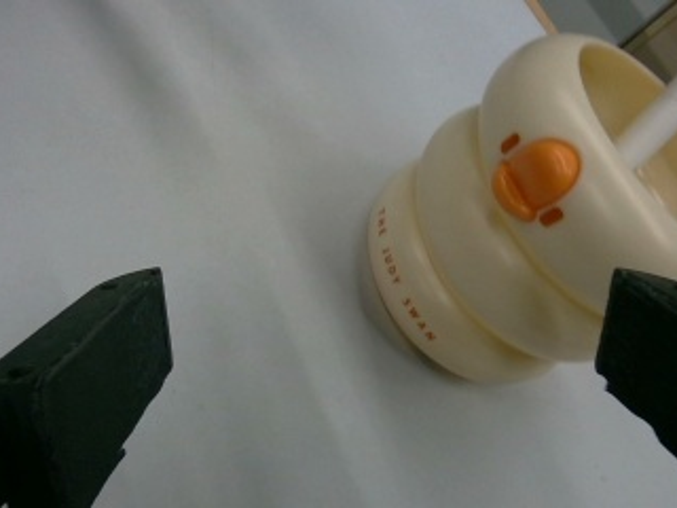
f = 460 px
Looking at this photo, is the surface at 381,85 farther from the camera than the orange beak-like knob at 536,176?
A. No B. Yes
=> B
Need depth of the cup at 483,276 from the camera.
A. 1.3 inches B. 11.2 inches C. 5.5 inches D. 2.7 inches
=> C
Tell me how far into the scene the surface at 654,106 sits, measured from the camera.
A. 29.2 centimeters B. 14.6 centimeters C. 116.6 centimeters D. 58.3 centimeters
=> B
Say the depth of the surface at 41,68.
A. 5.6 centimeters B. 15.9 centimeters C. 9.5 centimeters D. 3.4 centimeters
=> B
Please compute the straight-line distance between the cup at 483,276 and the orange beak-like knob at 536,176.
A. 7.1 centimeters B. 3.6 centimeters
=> B
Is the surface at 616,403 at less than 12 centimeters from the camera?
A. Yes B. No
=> B
